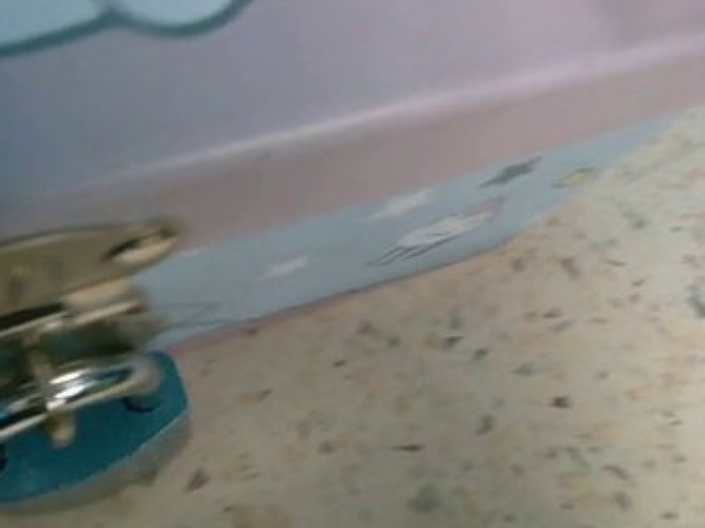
### How far is the surface at (449, 141) from me, looking through this camera? (Unit: cm) Round it. Digits only.
6

### How far apart are the surface at (83, 135) and the surface at (251, 89) in real space, point to point? (Unit: cm) Round it. Digits only.
1

### Estimate depth: the surface at (588, 251). (Unit: cm) Round it. Digits only.
14

### If I'm looking through this camera, how far away is the surface at (238, 526)? (Unit: cm) Round it. Digits only.
11

### Which is the more faraway one, the surface at (83, 135) or the surface at (190, 339)?
surface at (190, 339)

